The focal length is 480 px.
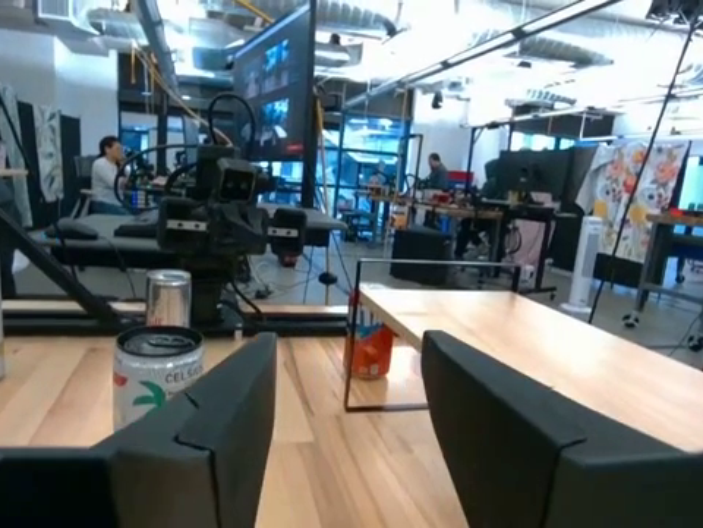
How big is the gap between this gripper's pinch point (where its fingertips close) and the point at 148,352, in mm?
209

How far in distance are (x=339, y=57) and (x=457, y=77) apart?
4.198 ft

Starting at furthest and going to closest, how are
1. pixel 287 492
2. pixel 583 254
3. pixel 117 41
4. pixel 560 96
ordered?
pixel 560 96, pixel 117 41, pixel 583 254, pixel 287 492

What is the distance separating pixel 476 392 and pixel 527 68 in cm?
578.8

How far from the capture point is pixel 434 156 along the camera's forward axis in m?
5.108

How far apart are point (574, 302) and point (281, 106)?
12.524ft

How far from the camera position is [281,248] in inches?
24.48

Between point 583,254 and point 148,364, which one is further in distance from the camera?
point 583,254

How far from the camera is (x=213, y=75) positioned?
477.1 centimetres

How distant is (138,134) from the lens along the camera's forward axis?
4.798 m

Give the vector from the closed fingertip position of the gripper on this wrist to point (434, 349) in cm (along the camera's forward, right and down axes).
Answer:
(-0.9, 1.6, -0.2)

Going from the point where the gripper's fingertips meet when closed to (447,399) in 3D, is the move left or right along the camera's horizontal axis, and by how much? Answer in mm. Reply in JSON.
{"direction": "right", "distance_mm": 17}

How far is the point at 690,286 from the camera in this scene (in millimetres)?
4210

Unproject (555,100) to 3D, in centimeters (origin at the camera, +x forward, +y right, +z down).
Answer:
(527.4, 216.4, -174.1)

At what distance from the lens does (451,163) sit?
5.339 m

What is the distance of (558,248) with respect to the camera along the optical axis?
4625mm

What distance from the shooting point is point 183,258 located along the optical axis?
2.277ft

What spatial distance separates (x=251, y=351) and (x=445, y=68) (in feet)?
17.758

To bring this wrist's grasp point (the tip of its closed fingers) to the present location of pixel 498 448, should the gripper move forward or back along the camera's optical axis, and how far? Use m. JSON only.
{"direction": "back", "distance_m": 0.034}

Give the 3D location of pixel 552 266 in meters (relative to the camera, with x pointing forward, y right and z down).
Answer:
(4.871, 1.971, 0.024)

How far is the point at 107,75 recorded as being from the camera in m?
4.763

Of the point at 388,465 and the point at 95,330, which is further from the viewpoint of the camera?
the point at 95,330

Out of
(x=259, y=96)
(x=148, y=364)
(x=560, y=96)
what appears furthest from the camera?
(x=560, y=96)

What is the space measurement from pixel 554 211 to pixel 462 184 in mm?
1125

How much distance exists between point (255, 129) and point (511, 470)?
138.7 cm

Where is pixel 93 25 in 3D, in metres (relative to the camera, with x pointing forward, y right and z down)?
(4.482, -2.551, -2.351)

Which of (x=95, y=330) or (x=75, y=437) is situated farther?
(x=95, y=330)
